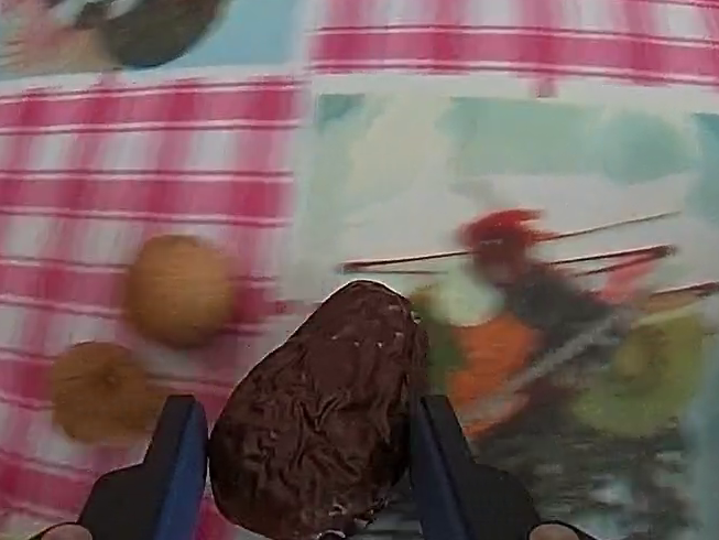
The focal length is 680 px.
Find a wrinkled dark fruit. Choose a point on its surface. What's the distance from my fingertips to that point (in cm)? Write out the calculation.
Where the fingertips would meet: pixel (306, 428), depth ≈ 12.9 cm
Wrinkled dark fruit: pixel (306, 451), depth ≈ 11.1 cm
Ahead = object depth − fingertip depth = 11.1 − 12.9 = -1.8 cm
Right of the fingertips ≈ 0.0 cm
Down from the fingertips ≈ -0.1 cm
Total distance = √(ahead² + right² + down²) = √((-1.8)² + 0.0² + (-0.1)²) = 1.8 cm
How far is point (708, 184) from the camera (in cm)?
14.0
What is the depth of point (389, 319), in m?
0.127
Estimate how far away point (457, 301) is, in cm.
14.6
